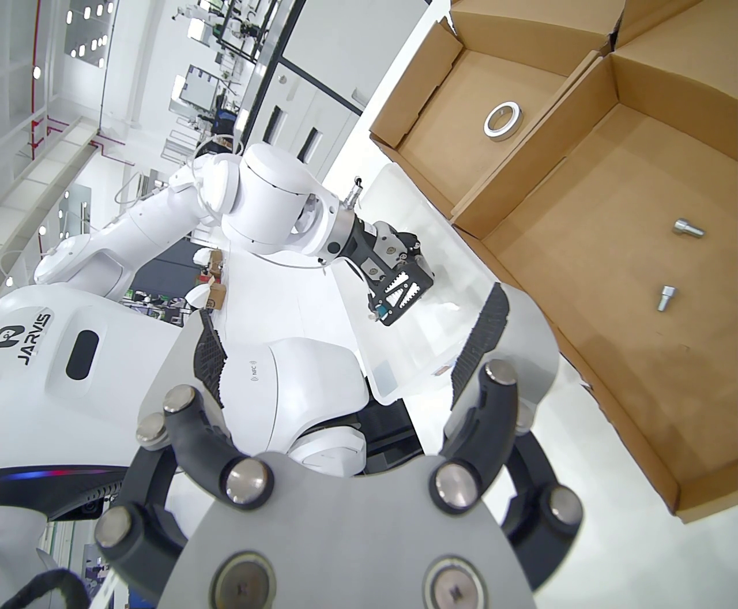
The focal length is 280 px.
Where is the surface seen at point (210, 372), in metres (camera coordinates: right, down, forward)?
(-0.051, 0.028, 0.096)

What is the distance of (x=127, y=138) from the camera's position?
5.822 metres

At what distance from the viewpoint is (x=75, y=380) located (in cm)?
30.8

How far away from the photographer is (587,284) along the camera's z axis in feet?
0.872

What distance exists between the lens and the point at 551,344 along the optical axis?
7.7 centimetres

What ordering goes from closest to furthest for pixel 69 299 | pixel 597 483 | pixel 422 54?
pixel 597 483 → pixel 69 299 → pixel 422 54

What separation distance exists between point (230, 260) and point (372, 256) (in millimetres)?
5387

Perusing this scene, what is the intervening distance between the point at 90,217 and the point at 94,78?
271.7 cm

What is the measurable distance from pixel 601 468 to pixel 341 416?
1.270 feet

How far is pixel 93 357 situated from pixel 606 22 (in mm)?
681

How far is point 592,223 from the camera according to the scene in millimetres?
272

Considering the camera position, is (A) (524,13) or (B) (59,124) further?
(B) (59,124)

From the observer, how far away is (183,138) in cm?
571.9

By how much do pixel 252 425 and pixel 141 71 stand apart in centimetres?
755.6

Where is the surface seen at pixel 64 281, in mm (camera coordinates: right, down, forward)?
(-436, -17, 397)

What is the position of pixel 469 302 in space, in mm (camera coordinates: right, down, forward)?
(153, 14, 369)

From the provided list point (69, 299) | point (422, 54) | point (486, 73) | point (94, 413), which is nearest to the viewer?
point (94, 413)

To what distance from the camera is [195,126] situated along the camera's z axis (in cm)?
561.1

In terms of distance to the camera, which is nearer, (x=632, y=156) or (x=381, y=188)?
(x=632, y=156)

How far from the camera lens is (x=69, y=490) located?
11.09 inches

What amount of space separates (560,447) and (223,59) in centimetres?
725.9

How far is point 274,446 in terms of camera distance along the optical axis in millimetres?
439

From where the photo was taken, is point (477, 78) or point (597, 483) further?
point (477, 78)
